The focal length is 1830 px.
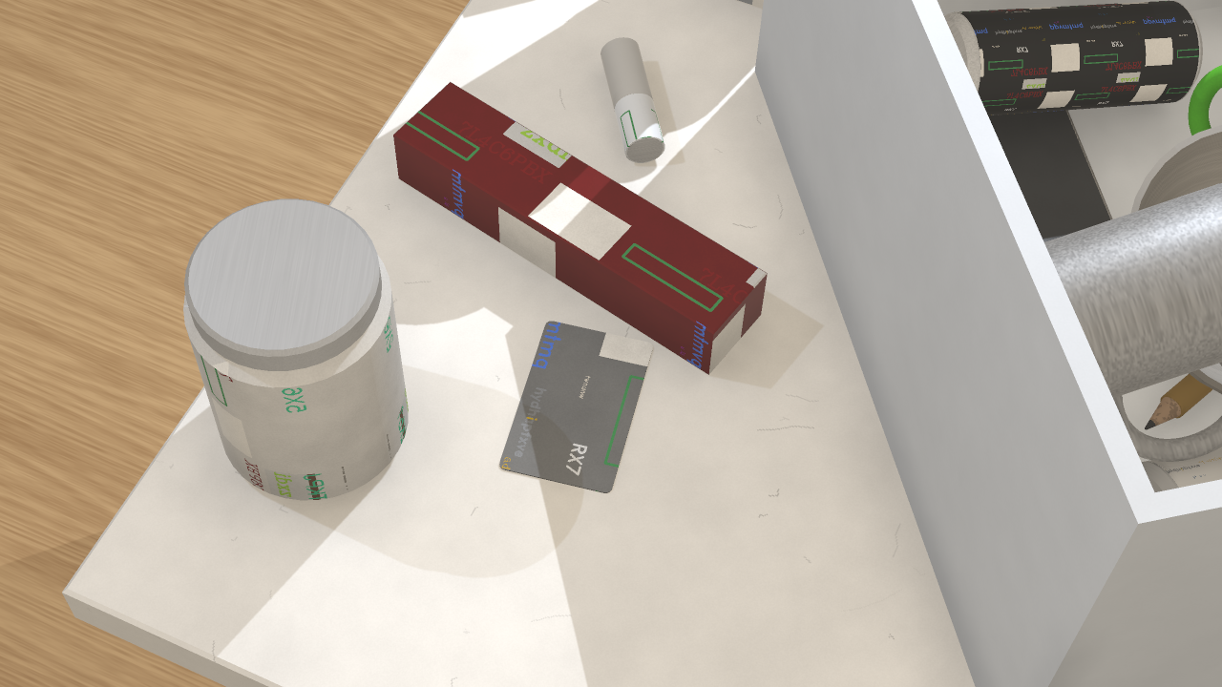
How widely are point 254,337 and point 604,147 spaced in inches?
10.91

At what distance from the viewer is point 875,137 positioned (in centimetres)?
79.6

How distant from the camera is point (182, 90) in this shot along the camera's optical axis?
1768mm

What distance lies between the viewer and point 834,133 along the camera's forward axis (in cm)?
85.8

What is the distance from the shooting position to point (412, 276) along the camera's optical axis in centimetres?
91.0

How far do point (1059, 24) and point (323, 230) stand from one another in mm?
394

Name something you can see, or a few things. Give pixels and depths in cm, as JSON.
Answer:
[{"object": "card", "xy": [577, 406], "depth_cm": 86.9}, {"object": "can", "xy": [1079, 55], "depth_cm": 91.9}]

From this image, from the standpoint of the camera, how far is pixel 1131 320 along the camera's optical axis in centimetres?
73.6

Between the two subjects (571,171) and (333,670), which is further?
(571,171)

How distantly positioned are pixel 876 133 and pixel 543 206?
178 millimetres

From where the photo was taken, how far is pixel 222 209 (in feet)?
5.54

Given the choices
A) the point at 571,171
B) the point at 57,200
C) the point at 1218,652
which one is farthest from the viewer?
the point at 57,200

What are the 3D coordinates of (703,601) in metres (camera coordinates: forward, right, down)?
(0.816, 0.041, 0.115)

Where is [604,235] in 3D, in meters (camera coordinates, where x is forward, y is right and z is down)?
(0.881, -0.003, -0.052)

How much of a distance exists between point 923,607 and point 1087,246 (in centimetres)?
17.9

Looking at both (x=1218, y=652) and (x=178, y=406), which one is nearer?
(x=1218, y=652)

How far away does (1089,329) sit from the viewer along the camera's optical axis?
2.418ft

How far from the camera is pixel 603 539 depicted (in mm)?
832
